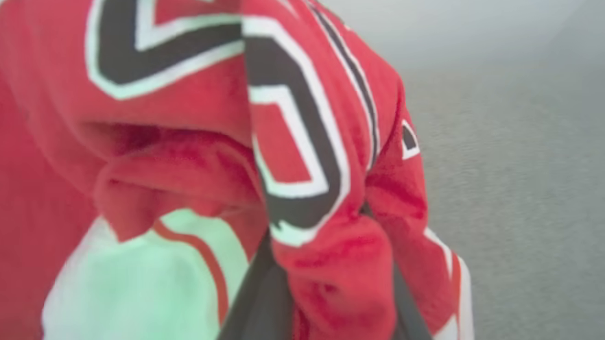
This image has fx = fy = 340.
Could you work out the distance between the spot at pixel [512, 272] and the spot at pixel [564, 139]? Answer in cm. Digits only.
19.1
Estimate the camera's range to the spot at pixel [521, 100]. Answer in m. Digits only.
0.366
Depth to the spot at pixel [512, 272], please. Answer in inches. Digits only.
9.4
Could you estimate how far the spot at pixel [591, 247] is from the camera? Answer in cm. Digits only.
25.9
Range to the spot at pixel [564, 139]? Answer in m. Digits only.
0.334
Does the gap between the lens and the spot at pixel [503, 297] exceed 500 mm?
no
